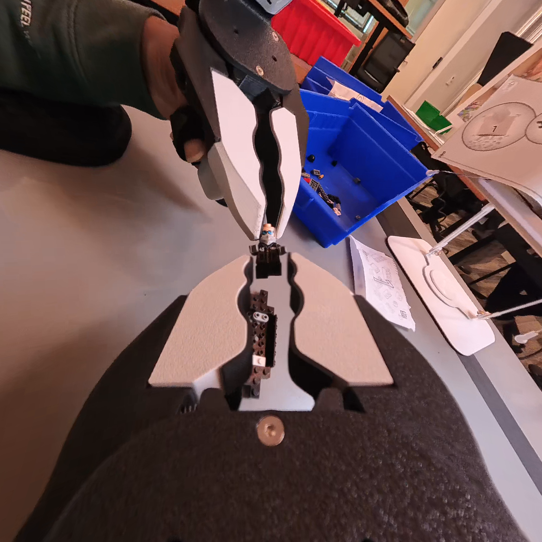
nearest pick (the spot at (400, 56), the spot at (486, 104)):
spot at (486, 104)
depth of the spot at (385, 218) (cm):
48.1
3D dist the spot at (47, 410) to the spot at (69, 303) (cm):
6.5
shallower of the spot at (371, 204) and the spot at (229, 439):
spot at (229, 439)
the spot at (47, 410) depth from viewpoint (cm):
12.8
